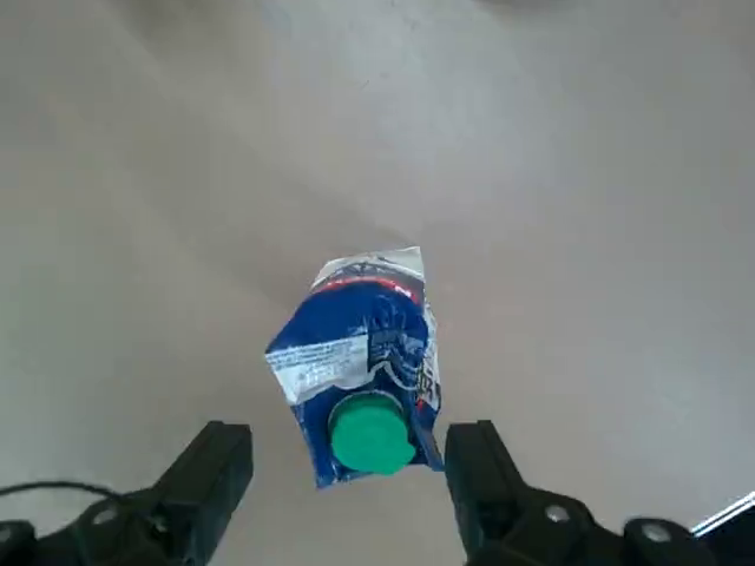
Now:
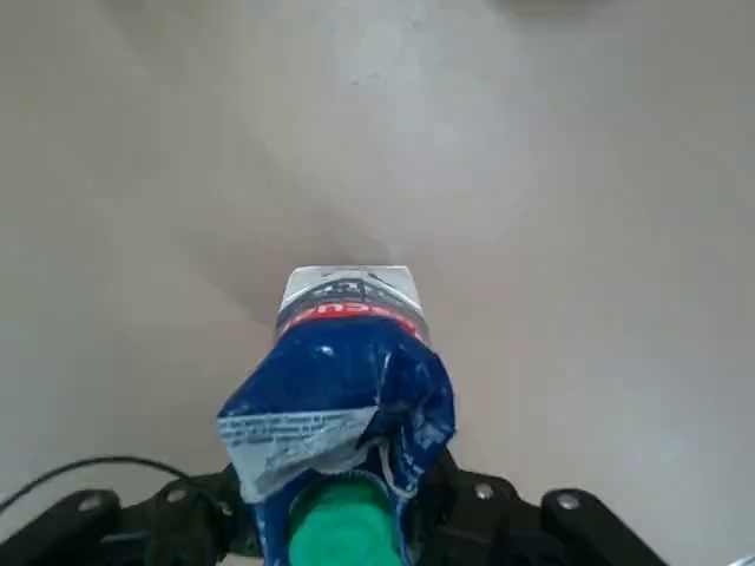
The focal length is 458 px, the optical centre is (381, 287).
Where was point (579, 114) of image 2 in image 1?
[568, 94]
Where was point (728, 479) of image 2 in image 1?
[738, 418]
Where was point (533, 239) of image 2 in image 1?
[536, 211]
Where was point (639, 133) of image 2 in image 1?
[625, 106]
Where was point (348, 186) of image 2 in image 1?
[365, 178]
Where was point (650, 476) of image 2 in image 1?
[664, 421]
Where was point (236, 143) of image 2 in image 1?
[263, 149]
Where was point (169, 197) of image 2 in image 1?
[208, 202]
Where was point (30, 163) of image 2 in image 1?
[88, 183]
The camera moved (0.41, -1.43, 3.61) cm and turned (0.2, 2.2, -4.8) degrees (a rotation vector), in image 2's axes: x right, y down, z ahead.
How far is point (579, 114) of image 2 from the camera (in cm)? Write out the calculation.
In image 1: (568, 94)
Lens distortion: small
Without the rotation = (568, 94) rotated by (-0.2, -2.2, 4.8) degrees = (563, 114)
Parallax in x = 563 - 579 = -16 px
Pixels from centre = 563 - 381 = 182 px
Depth = (focal length * move right - pixels from centre * move ahead) / parallax = (458 * 0.41 - 182 * 3.61) / (-16) = (187.78 - 657.02) / (-16) = -469.24 / (-16) = 29.3 cm
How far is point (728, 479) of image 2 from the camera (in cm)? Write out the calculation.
In image 1: (738, 418)
Lens distortion: small
Without the rotation = (738, 418) rotated by (-0.2, -2.2, 4.8) degrees = (699, 444)
Parallax in y = 444 - 479 = -35 px
Pixels from centre = 444 - 287 = 157 px
Depth = (focal length * move down - pixels from centre * move ahead) / parallax = (458 * (-1.43) - 157 * 3.61) / (-35) = (-654.94 - 566.77) / (-35) = -1221.71 / (-35) = 34.9 cm
